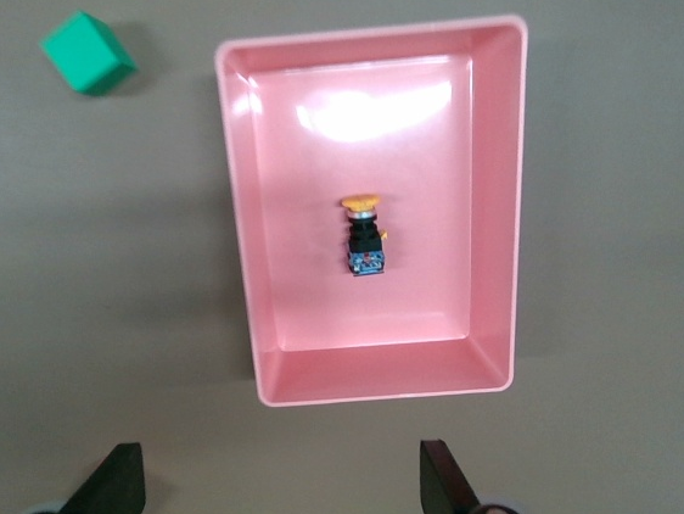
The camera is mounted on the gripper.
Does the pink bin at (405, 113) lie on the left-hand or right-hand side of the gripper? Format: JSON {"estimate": "right"}
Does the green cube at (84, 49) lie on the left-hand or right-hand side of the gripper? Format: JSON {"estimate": "left"}
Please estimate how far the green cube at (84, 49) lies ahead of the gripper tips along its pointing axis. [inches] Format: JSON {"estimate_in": 10.9}
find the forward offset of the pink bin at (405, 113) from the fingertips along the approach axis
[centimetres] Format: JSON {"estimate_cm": 32.4}
